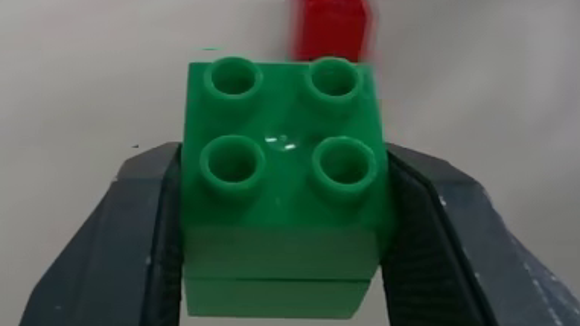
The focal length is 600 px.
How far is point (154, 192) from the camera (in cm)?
7.8
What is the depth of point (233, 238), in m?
0.088
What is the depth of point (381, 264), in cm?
9.4
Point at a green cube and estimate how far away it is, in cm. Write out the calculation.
Location: (283, 178)
Edges: (181, 186), (384, 189)
Span in the image = sqrt((384 - 181)^2 + (189 - 186)^2) = 203 px
True span: about 3.0 cm
Distance from the camera = focal length * true span / span in the image = 600 * 3.0 / 203 = 8.9 cm
